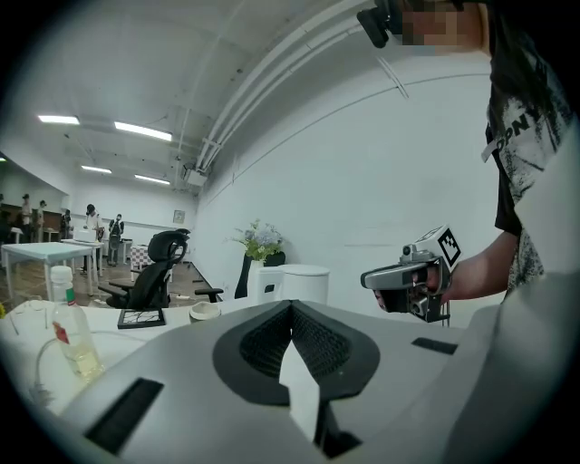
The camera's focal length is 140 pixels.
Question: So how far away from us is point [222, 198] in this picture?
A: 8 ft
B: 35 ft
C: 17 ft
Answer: A

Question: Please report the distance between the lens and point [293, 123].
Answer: 4 ft.

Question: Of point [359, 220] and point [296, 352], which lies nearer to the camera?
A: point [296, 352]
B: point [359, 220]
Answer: A

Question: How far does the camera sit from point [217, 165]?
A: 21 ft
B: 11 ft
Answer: B

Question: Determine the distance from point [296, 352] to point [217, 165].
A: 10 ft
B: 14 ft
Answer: B

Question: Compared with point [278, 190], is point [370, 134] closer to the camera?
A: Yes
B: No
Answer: A

